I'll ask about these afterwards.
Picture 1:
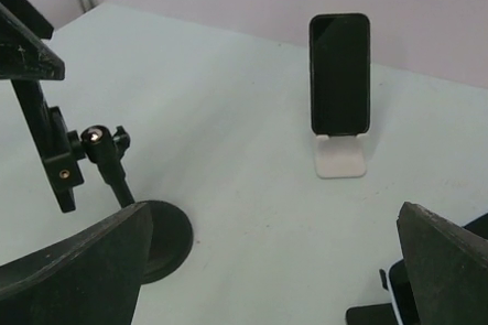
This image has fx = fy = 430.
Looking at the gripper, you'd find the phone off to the right in this shot.
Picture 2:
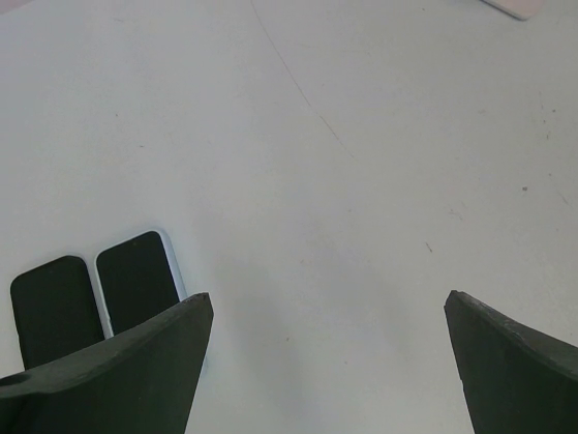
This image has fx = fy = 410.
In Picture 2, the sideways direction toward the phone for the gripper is left.
